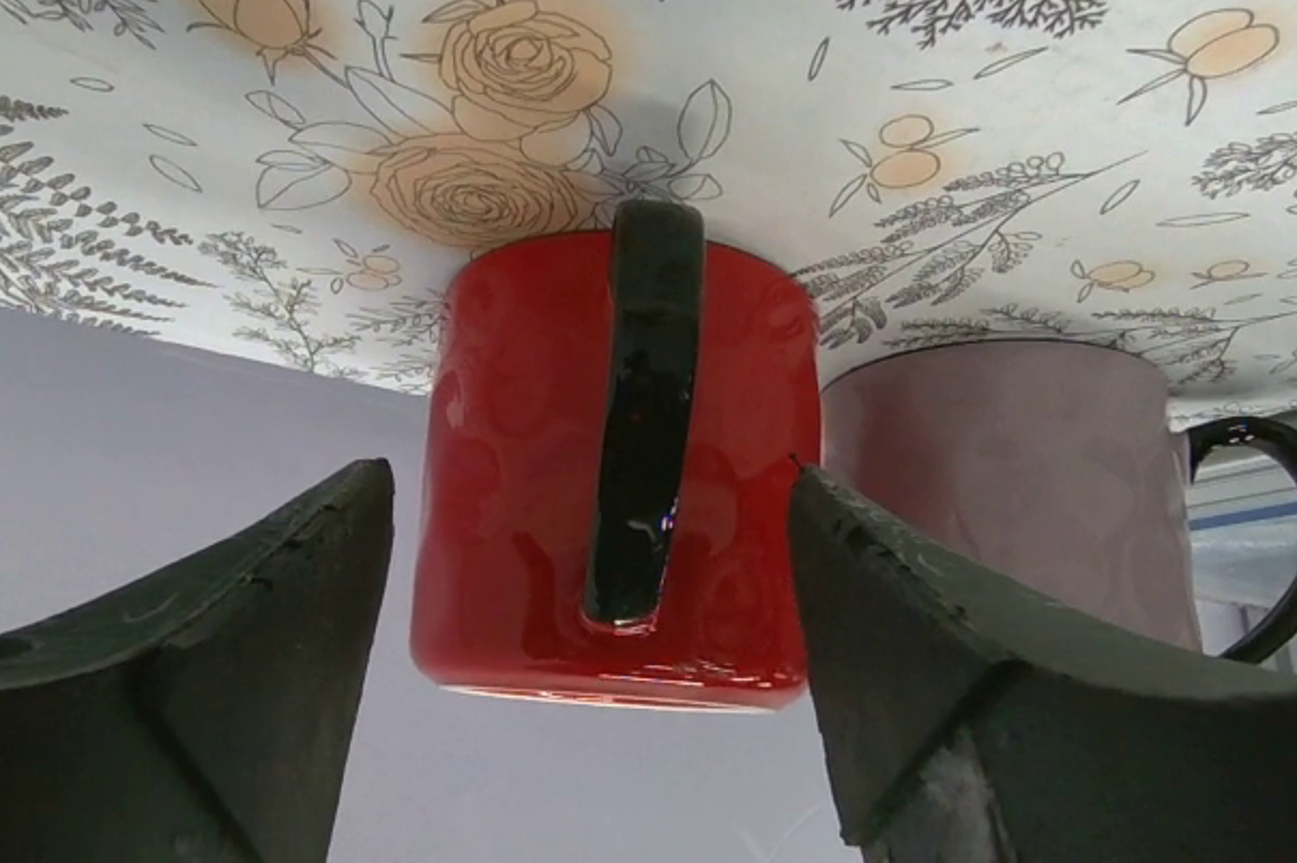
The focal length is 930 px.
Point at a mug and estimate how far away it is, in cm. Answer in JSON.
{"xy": [623, 439], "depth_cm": 14.9}
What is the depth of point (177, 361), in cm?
30.5
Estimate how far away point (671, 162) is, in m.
0.159
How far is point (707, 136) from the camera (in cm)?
15.2
